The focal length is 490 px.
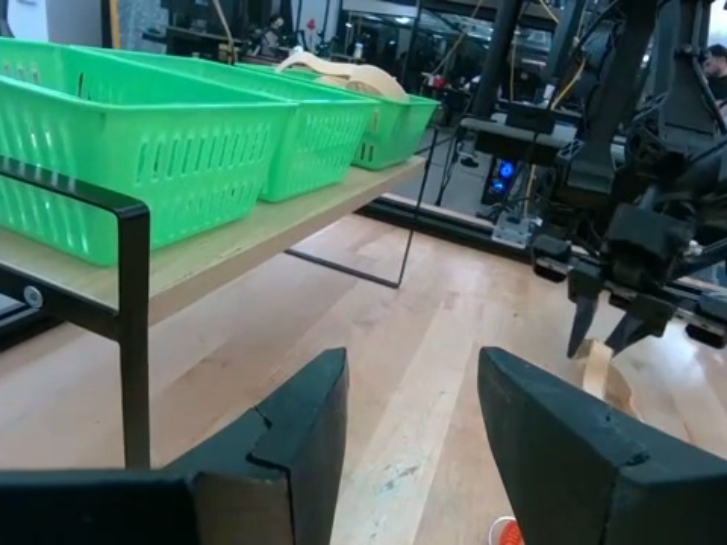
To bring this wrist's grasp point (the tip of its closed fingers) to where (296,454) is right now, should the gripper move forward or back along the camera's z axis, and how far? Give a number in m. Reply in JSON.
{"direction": "back", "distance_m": 0.048}

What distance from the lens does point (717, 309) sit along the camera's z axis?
377 millimetres

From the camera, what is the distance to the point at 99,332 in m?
0.155

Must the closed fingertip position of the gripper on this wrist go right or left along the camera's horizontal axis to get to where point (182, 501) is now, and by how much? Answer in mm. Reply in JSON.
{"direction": "left", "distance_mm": 25}

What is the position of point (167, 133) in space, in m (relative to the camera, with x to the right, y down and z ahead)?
(-0.063, -0.045, 0.159)

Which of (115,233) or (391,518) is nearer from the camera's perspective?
(115,233)

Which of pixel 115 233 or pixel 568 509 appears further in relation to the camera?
pixel 115 233

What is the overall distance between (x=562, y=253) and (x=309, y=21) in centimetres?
400.2

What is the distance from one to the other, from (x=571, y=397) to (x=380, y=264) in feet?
1.680

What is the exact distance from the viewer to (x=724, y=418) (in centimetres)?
41.6

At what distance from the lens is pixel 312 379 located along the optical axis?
87 mm

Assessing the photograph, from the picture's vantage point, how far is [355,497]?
0.277 m

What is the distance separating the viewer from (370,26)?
160.80 inches

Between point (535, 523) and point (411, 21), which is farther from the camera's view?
point (411, 21)

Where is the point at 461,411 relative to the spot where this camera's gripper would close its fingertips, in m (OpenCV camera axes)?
(0.062, 0.084, 0.256)

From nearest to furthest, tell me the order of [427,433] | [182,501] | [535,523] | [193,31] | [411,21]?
[182,501] → [535,523] → [427,433] → [193,31] → [411,21]

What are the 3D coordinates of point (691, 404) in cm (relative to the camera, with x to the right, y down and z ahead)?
(29.2, 11.8, 42.7)

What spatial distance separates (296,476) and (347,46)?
446.9 centimetres

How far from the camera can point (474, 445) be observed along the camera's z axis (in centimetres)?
33.3

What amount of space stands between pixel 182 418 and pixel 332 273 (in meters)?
0.264

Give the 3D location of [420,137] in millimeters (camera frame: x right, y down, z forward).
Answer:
(52, -124, 450)

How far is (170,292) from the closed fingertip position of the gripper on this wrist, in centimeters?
9.8

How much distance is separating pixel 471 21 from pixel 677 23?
3.983 meters

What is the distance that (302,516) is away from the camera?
0.212ft

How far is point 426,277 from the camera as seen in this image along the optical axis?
22.83 inches

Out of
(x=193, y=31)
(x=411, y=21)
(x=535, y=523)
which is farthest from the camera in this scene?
(x=411, y=21)

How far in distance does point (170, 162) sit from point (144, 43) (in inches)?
140.94
